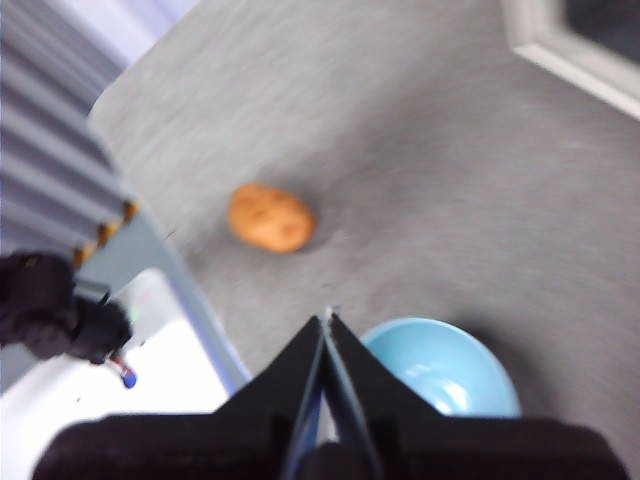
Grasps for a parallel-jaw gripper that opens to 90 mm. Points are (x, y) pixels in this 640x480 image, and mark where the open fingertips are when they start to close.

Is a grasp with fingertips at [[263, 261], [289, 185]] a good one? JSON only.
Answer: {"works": true}

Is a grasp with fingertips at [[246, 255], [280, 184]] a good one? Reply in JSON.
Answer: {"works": true}

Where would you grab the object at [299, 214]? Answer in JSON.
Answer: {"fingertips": [[258, 258], [288, 186]]}

